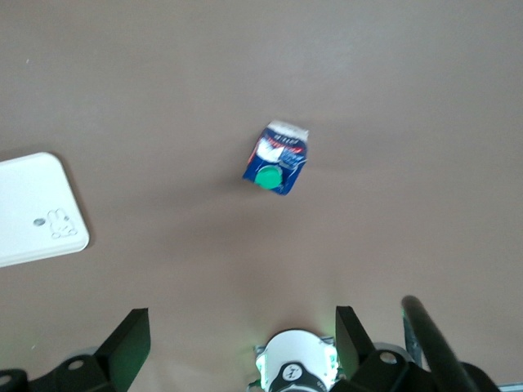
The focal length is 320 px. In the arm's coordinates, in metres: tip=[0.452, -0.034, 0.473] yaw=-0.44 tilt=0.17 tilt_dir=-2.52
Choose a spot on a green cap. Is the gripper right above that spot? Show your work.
Green cap: pixel (270, 177)
Going straight down, the gripper lands at: (270, 186)
Error right in the image ≈ -0.001 m
Error up in the image ≈ 0.013 m
Image right, in the arm's axes = (cos(yaw), sin(yaw)) = (cos(-0.44), sin(-0.44)) = (0.905, -0.426)
Image up, in the arm's axes = (-sin(yaw), cos(yaw)) = (0.426, 0.905)
Move = error right × image right + error up × image up = -0.001 × (0.905, -0.426) + 0.013 × (0.426, 0.905) = (0.005, 0.012) m
New position = tip + move = (0.452, -0.034) + (0.005, 0.012) = (0.457, -0.022) m
Distance to move = √(0.005² + 0.012²) = 0.013 m
Lined up (within 0.02 m)? 0.013 < 0.02, so yes
